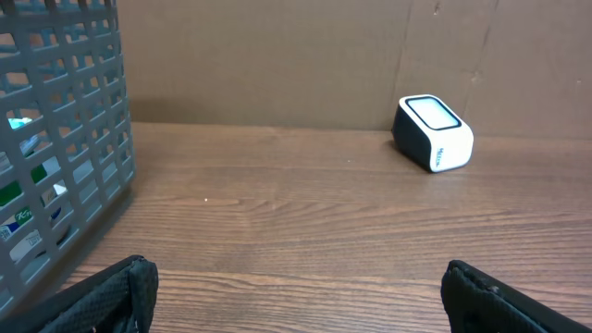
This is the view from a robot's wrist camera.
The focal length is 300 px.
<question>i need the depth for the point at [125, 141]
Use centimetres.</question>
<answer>Approx. 34.6 centimetres.</answer>
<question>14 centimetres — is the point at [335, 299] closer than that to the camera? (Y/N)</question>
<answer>N.</answer>
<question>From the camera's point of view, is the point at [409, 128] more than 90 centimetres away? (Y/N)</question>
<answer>N.</answer>
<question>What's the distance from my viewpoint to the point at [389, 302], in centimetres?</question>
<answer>Approx. 27.7 centimetres.</answer>
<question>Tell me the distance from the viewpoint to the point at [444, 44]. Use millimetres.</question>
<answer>Approx. 539 millimetres.</answer>
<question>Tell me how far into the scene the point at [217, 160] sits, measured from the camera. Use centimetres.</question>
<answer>Approx. 50.1 centimetres.</answer>
